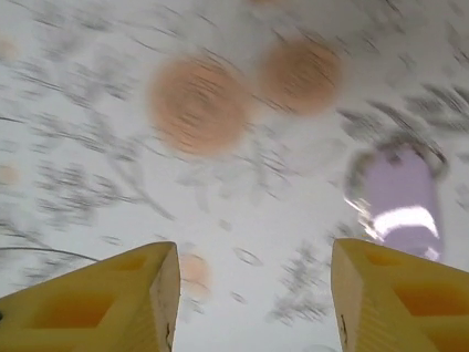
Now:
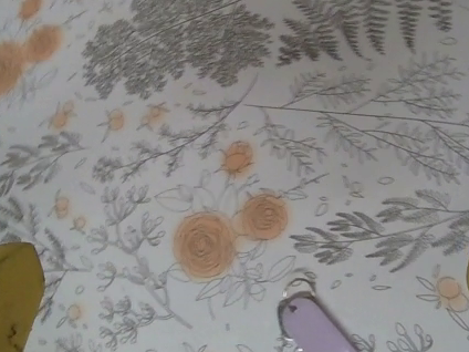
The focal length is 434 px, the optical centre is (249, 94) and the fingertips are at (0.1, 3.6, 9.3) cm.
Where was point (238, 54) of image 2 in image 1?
out of view
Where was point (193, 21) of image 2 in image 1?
out of view
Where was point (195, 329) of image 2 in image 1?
[178, 221]
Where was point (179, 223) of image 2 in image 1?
[163, 69]
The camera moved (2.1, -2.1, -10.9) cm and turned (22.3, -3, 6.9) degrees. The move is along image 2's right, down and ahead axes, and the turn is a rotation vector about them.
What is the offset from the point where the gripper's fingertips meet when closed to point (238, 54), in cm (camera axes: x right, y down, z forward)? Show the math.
In image 1: out of view, so can't triangulate
Depth by eye ≈ 28.9 cm
Right of the camera = (x − centre x) × depth ÷ focal length = (238 − 249) × 28.9 ÷ 434 = -0.7 cm
Down from the camera = (y − centre y) × depth ÷ focal length = (54 − 94) × 28.9 ÷ 434 = -2.7 cm
Offset = (right, down, depth) − fingertips = (-0.7, -2.7, 28.9) − (0.1, 3.6, 9.3) = (-0.8, -6.3, 19.6) cm
Between the fingers? no
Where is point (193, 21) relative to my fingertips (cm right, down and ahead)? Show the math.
In image 1: out of view, so can't triangulate
Depth by eye ≈ 30.6 cm
Right of the camera = (x − centre x) × depth ÷ focal length = (193 − 249) × 30.6 ÷ 434 = -3.9 cm
Down from the camera = (y − centre y) × depth ÷ focal length = (21 − 94) × 30.6 ÷ 434 = -5.1 cm
Offset = (right, down, depth) − fingertips = (-3.9, -5.1, 30.6) − (0.1, 3.6, 9.3) = (-4.0, -8.7, 21.3) cm
Between the fingers? no
